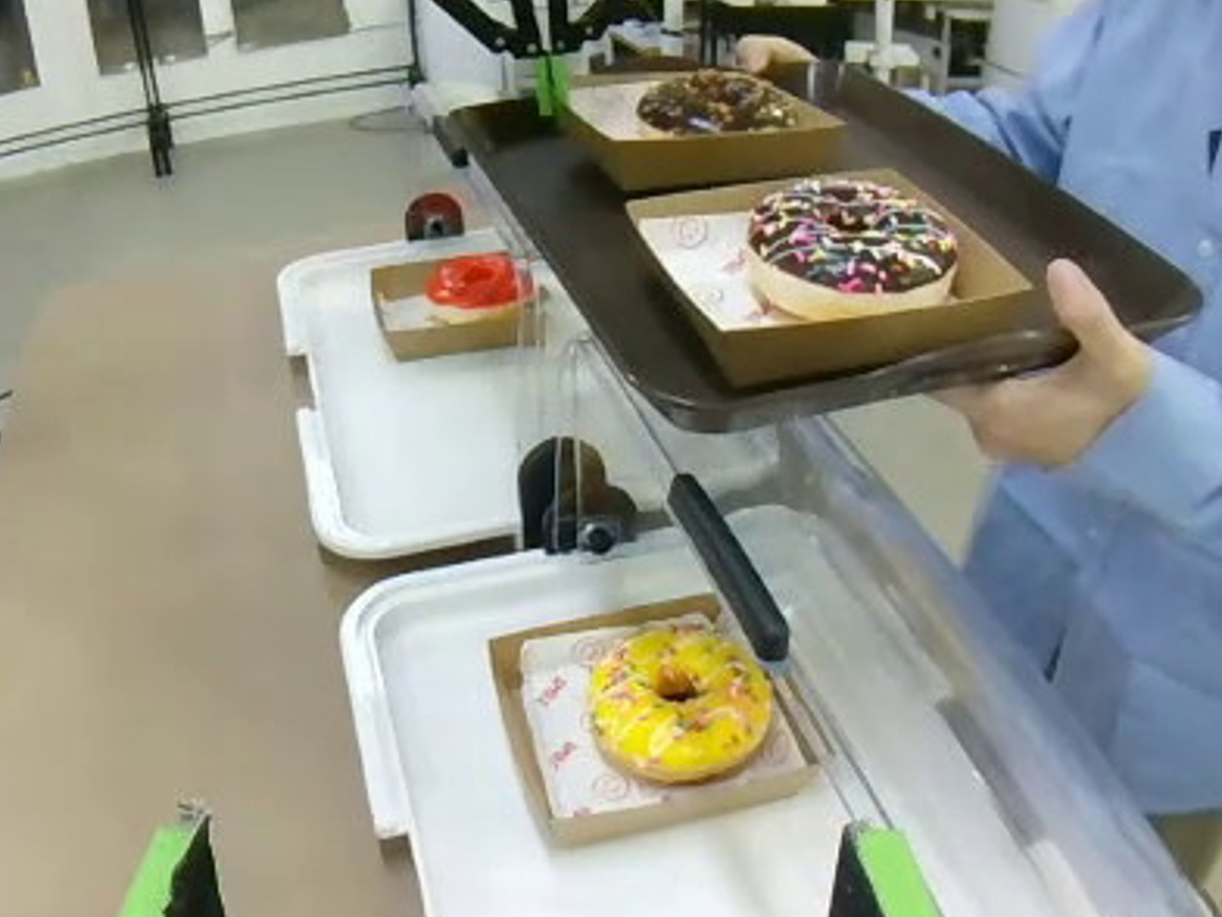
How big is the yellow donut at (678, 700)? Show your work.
Physical size ≈ 9.1 cm
Edges: (590, 704), (771, 704)
Size in the image = 771 − 590 = 181 px
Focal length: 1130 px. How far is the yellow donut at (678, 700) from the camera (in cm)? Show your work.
Distance from the camera = focal length × physical size / size in the image = 1130 × 9.1 / 181 = 56.8 cm
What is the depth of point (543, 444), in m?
0.672
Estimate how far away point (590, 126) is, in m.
0.606
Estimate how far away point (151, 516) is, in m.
0.765
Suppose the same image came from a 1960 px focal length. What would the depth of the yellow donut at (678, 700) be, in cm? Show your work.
Distance from the camera = focal length × physical size / size in the image = 1960 × 9.1 / 181 = 98.5 cm
